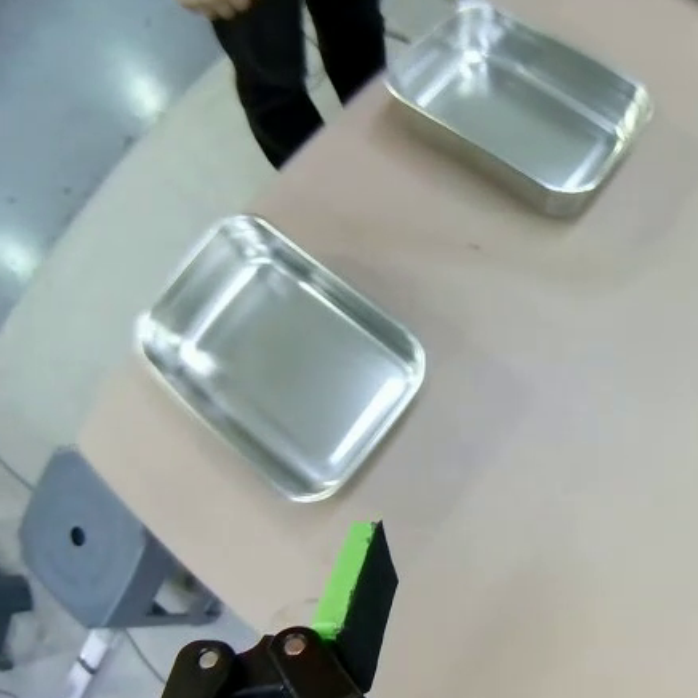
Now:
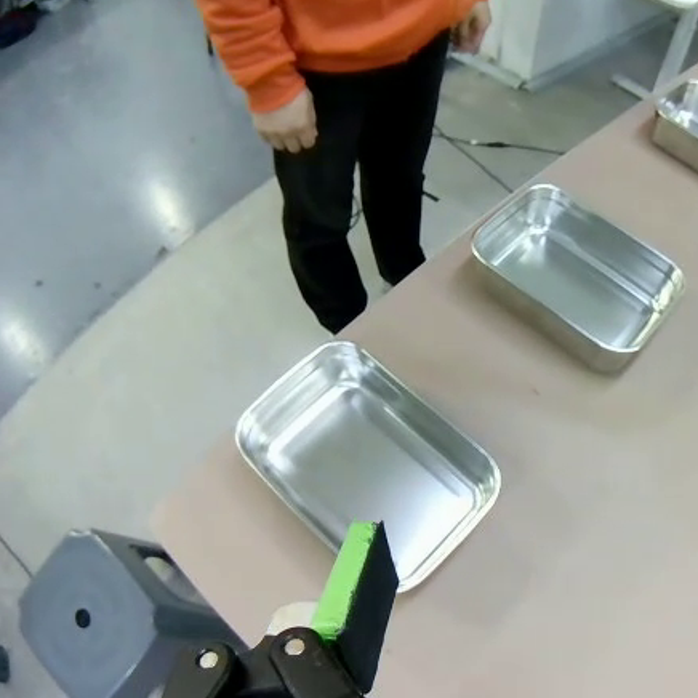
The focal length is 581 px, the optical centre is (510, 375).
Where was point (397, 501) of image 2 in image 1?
[326, 389]
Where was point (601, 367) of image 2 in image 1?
[553, 211]
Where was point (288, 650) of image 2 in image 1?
on the gripper
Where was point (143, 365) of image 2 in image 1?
[120, 260]
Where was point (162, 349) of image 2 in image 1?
[137, 240]
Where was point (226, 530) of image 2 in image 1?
[150, 444]
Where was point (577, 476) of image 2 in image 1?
[527, 342]
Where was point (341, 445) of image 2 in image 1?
[258, 332]
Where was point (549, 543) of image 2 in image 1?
[497, 425]
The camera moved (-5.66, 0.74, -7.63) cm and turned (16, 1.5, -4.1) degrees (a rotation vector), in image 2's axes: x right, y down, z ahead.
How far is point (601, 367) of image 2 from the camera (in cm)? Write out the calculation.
In image 1: (553, 211)
Lens distortion: small
Without the rotation = (553, 211) rotated by (-16, -1.5, 4.1) degrees = (542, 380)
Parallax in x = 542 − 601 = -59 px
Pixels from centre = 542 − 510 = 32 px
Depth = (focal length × move right − pixels from centre × move ahead) / parallax = (581 × (-5.66) − 32 × (-7.63)) / (-59) = (-3288.46 − (-244.16)) / (-59) = -3044.3 / (-59) = 51.6 cm
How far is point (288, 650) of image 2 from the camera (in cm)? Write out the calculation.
In image 1: it moves with the camera, so can't triangulate
Depth ≈ 9.1 cm
